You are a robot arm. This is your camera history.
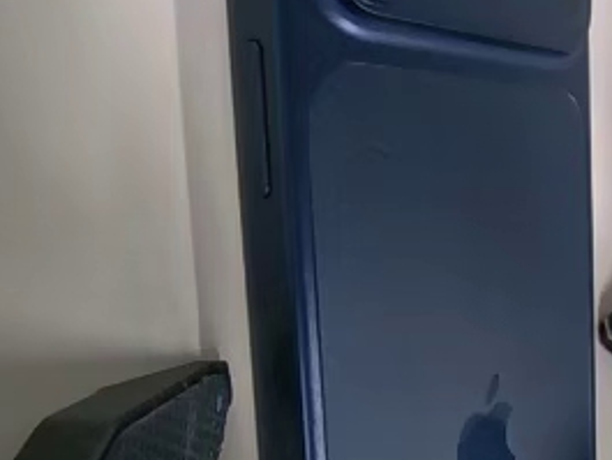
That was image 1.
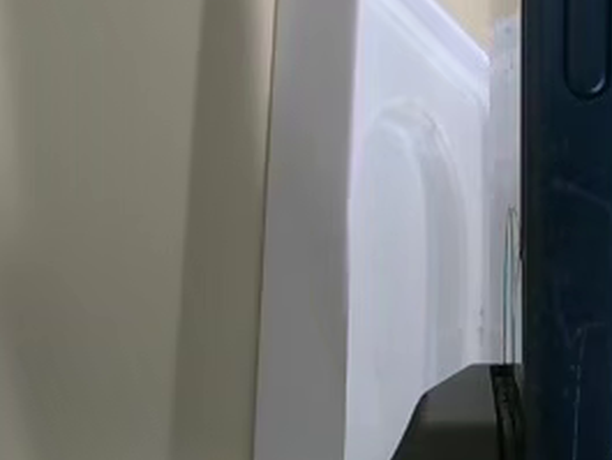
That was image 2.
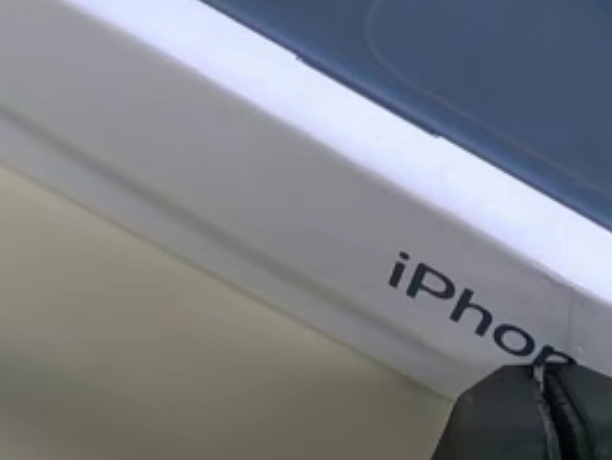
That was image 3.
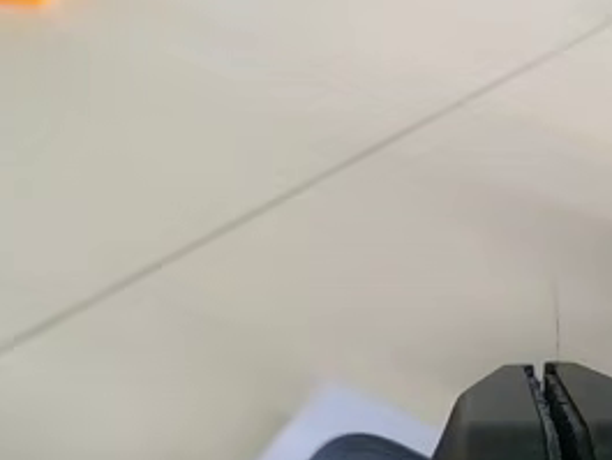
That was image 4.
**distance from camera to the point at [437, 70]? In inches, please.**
17.5

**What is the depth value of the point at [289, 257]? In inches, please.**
11.8

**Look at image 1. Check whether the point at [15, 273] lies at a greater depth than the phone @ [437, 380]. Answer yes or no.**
no

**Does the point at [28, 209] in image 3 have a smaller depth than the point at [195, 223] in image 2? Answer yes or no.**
yes

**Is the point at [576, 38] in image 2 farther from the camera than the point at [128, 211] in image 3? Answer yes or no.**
no

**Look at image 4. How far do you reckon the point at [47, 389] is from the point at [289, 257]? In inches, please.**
3.5

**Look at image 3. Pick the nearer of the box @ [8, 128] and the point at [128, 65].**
point at [128, 65]

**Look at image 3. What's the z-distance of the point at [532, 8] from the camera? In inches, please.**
4.0

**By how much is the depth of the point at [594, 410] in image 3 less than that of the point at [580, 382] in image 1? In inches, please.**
2.7

